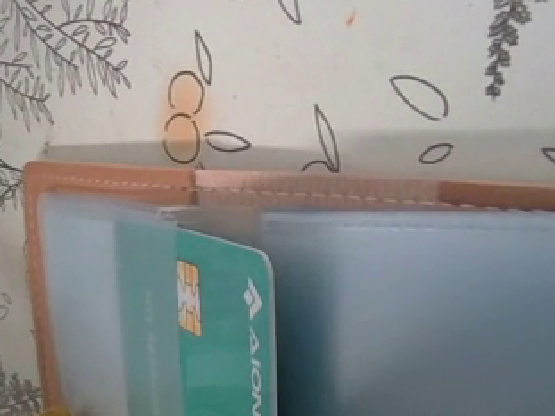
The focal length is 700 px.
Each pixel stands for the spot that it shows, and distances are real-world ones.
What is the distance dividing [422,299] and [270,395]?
0.025 meters

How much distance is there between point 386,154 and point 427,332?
1.06 inches

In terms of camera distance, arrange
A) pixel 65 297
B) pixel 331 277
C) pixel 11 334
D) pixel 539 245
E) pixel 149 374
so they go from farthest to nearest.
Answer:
pixel 11 334 → pixel 65 297 → pixel 149 374 → pixel 331 277 → pixel 539 245

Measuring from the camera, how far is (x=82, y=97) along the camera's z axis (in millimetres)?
147

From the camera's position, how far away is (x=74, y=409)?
15.2cm

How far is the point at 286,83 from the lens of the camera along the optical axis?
0.112 metres

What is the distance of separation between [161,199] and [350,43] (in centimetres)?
4.7

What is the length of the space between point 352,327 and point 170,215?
4.0cm

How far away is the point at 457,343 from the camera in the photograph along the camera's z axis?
0.282 feet

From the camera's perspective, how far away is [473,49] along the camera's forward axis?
92 mm

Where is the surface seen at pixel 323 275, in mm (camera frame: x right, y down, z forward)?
(7, 10, 100)

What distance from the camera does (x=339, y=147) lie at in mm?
107

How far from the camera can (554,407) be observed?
0.260ft

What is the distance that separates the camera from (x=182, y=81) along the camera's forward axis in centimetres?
12.7

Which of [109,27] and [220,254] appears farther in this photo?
[109,27]

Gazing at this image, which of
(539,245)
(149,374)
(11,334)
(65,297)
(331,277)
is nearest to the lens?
(539,245)

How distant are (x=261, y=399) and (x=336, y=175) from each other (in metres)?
0.035

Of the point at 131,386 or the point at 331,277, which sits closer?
the point at 331,277

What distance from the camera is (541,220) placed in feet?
0.261

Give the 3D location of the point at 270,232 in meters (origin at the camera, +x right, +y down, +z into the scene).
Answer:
(-0.001, 0.004, 0.108)

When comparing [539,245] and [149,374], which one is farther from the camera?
[149,374]

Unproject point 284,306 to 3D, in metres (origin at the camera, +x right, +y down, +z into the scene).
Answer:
(0.001, 0.015, 0.105)
